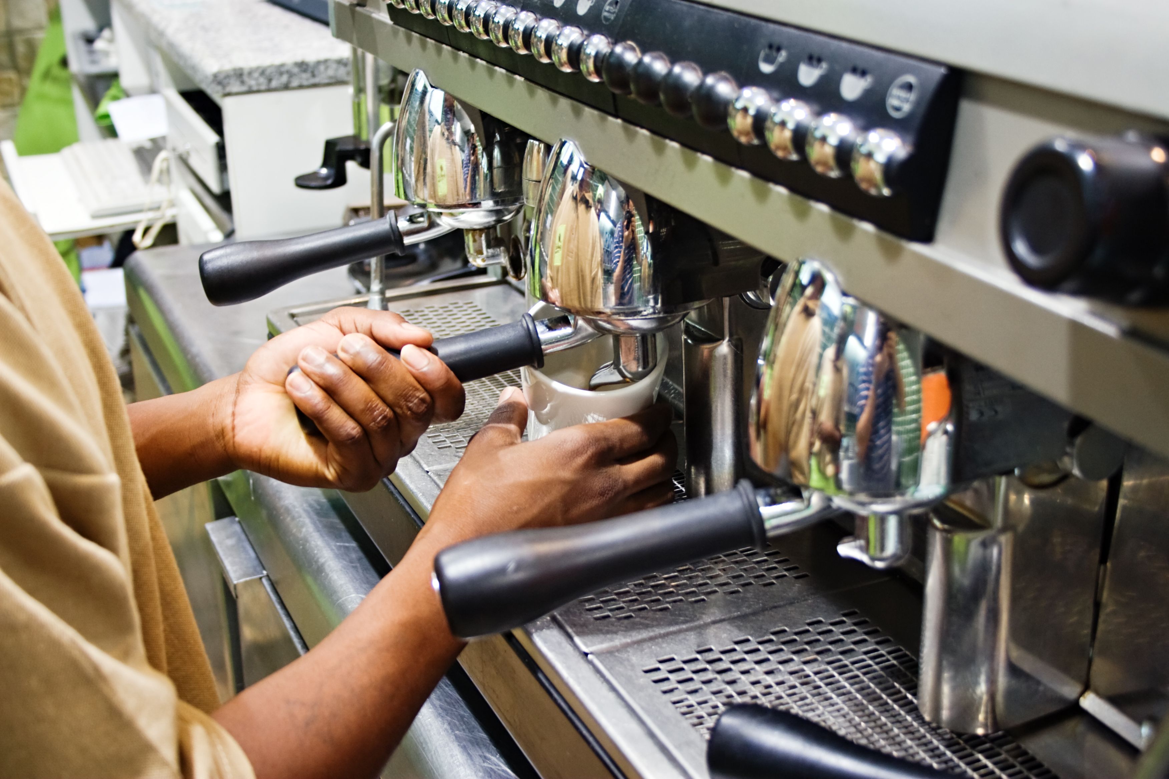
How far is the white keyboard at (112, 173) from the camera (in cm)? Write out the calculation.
Edge pixels: (61, 150), (160, 205)
True size: about 20.7 cm
Size in the image = sqrt((160 - 61)^2 + (205 - 150)^2) = 113 px
Focal length: about 1110 px
Distance = focal length * true size / size in the image = 1110 * 20.7 / 113 = 203.3 cm
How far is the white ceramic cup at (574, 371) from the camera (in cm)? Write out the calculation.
Edge pixels: (523, 393), (667, 357)
True size: about 9.2 cm
Size in the image = sqrt((667 - 523)^2 + (393 - 357)^2) = 148 px
Distance = focal length * true size / size in the image = 1110 * 9.2 / 148 = 69.0 cm
